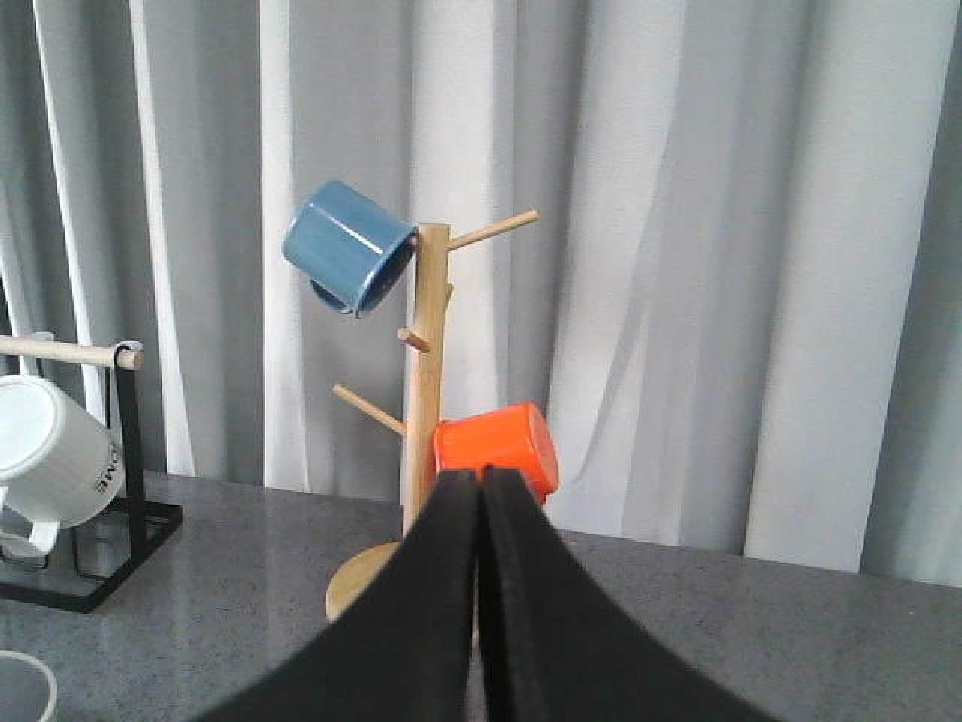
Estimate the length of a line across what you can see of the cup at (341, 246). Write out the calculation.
Actual span ≈ 7.7 cm
Edge pixels: (296, 216), (394, 281)
Span in pixels = √((394 − 296)² + (281 − 216)²) = 118 px
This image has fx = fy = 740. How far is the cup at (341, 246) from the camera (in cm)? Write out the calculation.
Depth = focal length × actual span / span in pixels = 740 × 7.7 / 118 = 48.3 cm
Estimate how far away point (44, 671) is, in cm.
35.4
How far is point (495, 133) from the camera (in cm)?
59.2
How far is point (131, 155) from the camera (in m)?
0.683
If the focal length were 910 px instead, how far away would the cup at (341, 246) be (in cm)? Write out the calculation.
Depth = focal length × actual span / span in pixels = 910 × 7.7 / 118 = 59.4 cm
